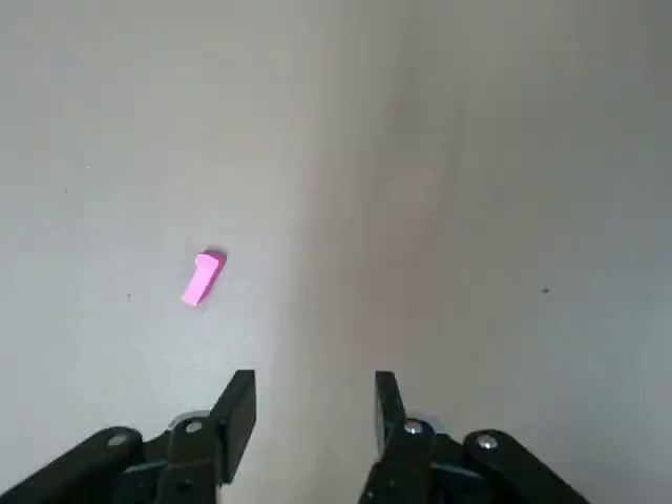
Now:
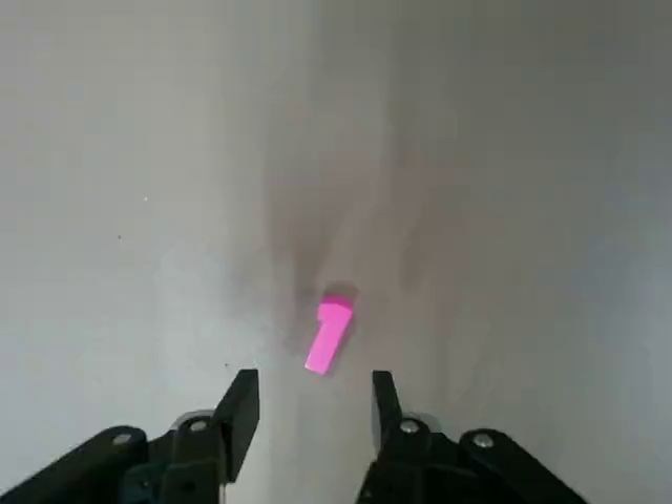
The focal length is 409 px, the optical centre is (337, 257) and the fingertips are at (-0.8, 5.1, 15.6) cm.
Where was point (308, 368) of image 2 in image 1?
[183, 299]
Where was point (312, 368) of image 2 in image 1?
[187, 300]
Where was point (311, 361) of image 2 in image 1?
[187, 294]
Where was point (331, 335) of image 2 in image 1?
[204, 277]
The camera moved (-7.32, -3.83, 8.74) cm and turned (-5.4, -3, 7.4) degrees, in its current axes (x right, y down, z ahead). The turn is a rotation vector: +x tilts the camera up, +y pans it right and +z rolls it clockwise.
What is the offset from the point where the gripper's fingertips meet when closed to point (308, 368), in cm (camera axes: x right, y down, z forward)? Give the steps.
Match in image 1: (183, 299)
Lens distortion: small
With the camera's turn undone = (183, 299) rotated by (5.4, 3, -7.4) degrees = (212, 278)
Shift in x = 212 − 308 = -96 px
Pixels from centre = 212 − 337 = -125 px
Depth = (focal length × move right − pixels from centre × move ahead) / shift = (409 × (-7.32) − (-125) × 8.74) / (-96) = (-2993.88 − (-1092.5)) / (-96) = -1901.38 / (-96) = 19.8 cm
Right of the camera = (x − centre x) × depth / focal length = (308 − 337) × 19.8 / 409 = -1.4 cm
Down from the camera = (y − centre y) × depth / focal length = (368 − 257) × 19.8 / 409 = 5.4 cm
From the fingertips = (right, down, depth) − fingertips = (-1.4, 5.4, 19.8) − (-0.8, 5.1, 15.6) = (-0.6, 0.3, 4.2) cm
Between the fingers? no
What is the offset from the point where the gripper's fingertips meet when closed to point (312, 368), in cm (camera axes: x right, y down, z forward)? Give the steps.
Match in image 1: (187, 300)
Lens distortion: small
With the camera's turn undone = (187, 300) rotated by (5.4, 3, -7.4) degrees = (216, 278)
Shift in x = 216 − 312 = -96 px
Pixels from centre = 216 − 337 = -121 px
Depth = (focal length × move right − pixels from centre × move ahead) / shift = (409 × (-7.32) − (-121) × 8.74) / (-96) = (-2993.88 − (-1057.54)) / (-96) = -1936.34 / (-96) = 20.2 cm
Right of the camera = (x − centre x) × depth / focal length = (312 − 337) × 20.2 / 409 = -1.2 cm
Down from the camera = (y − centre y) × depth / focal length = (368 − 257) × 20.2 / 409 = 5.5 cm
From the fingertips = (right, down, depth) − fingertips = (-1.2, 5.5, 20.2) − (-0.8, 5.1, 15.6) = (-0.4, 0.4, 4.6) cm
Between the fingers? no
